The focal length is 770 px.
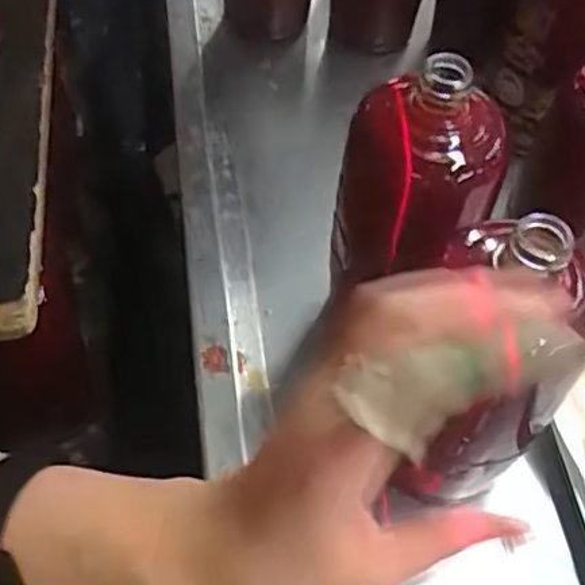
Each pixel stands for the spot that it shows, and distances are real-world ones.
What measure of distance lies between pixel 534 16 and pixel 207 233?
0.277 metres

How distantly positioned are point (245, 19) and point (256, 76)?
0.276 ft

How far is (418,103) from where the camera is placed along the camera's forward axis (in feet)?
1.224

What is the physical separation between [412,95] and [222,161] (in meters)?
0.239

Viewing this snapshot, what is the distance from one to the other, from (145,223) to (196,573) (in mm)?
590

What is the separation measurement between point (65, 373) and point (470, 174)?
16.95 inches

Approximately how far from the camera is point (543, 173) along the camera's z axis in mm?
450

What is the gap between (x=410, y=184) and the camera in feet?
1.261

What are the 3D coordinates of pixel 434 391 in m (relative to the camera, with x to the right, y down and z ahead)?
(0.045, 0.032, 0.242)

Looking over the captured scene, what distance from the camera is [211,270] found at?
1.722 feet

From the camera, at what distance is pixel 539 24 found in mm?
557

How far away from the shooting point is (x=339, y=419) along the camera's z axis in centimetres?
25.7

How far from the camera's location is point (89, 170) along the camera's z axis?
807 millimetres

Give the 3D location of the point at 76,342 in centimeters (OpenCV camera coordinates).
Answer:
(-18.8, 4.5, 68.2)

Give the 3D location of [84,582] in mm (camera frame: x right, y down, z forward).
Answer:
(-84, 118, 309)

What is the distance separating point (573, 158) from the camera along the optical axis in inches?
17.12

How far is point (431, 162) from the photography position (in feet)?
1.236
